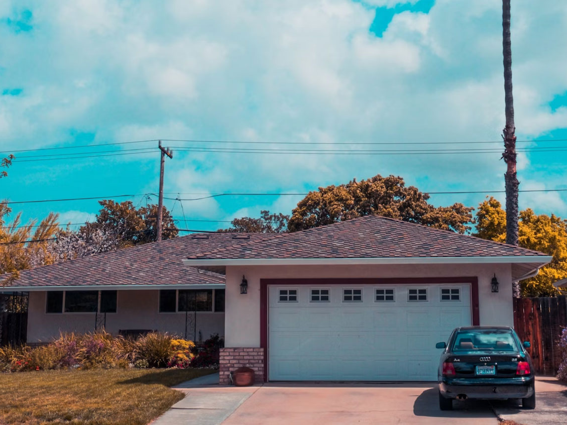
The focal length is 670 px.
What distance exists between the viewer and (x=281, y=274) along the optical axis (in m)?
16.4

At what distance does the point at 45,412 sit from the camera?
11.7 meters

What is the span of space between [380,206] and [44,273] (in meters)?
19.4

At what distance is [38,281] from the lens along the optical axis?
2442cm

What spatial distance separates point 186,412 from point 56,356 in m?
9.95

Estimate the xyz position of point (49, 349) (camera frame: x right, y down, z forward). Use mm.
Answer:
(-7163, 4199, 20627)

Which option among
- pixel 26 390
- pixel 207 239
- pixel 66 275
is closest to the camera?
pixel 26 390

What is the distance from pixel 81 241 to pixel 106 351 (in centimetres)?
2469

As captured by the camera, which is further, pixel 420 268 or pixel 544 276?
pixel 544 276

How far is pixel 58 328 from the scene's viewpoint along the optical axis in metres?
25.5

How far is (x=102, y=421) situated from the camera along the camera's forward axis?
10.9 meters

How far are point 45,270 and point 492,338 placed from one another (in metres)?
19.3

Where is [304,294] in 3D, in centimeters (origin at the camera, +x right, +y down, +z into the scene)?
(52, 201, 1642)

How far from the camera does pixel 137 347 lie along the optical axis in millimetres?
20851

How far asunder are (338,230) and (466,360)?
766 centimetres

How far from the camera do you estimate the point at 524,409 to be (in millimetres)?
11382

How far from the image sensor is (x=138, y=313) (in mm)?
25490

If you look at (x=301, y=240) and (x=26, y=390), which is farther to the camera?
(x=301, y=240)

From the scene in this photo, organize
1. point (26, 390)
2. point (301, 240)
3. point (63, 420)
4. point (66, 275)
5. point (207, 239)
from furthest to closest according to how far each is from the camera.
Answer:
point (207, 239) > point (66, 275) > point (301, 240) > point (26, 390) > point (63, 420)

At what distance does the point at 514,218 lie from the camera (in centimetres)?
2172

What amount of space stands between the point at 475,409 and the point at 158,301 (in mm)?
15938

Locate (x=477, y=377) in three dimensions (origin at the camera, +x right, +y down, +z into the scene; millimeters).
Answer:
(3180, 2710, 11076)
